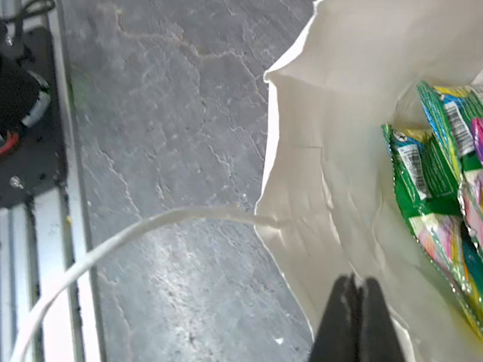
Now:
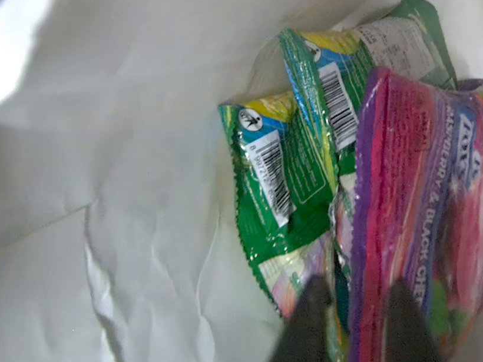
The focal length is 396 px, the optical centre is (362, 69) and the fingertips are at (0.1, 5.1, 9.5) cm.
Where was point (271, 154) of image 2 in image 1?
[413, 156]
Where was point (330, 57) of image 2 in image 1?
[450, 98]
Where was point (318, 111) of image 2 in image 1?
[446, 131]
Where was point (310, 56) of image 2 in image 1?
[437, 97]
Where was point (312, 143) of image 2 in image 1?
[442, 152]
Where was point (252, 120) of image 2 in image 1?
[401, 136]
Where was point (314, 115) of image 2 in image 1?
[442, 133]
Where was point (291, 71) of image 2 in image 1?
[425, 105]
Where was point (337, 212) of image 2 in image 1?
[464, 195]
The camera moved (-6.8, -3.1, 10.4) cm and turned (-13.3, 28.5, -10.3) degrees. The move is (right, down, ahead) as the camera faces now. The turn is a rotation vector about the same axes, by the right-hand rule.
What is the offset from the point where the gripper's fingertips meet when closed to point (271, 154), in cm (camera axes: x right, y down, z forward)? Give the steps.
Match in image 1: (413, 156)
Lens distortion: small, but non-square pixels can throw off triangulation
Depth by eye ≈ 15.9 cm
Right of the camera ≈ -3.6 cm
Down from the camera ≈ 3.2 cm
Offset = (right, down, depth) - fingertips = (-3.6, 3.2, 15.9) - (0.1, 5.1, 9.5) = (-3.7, -1.9, 6.4) cm
Would closing now pinch that exact spot? no
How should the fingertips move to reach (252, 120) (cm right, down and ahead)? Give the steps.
Match in image 1: (401, 136)
Lens distortion: small, but non-square pixels can throw off triangulation
Depth by eye ≈ 16.1 cm
Right of the camera = (x - centre x) × depth / focal length = (252 - 362) × 16.1 / 396 = -4.5 cm
Down from the camera = (y - centre y) × depth / focal length = (120 - 69) × 16.1 / 396 = 2.1 cm
Offset = (right, down, depth) - fingertips = (-4.5, 2.1, 16.1) - (0.1, 5.1, 9.5) = (-4.6, -3.0, 6.6) cm
Would closing now pinch that exact spot? no
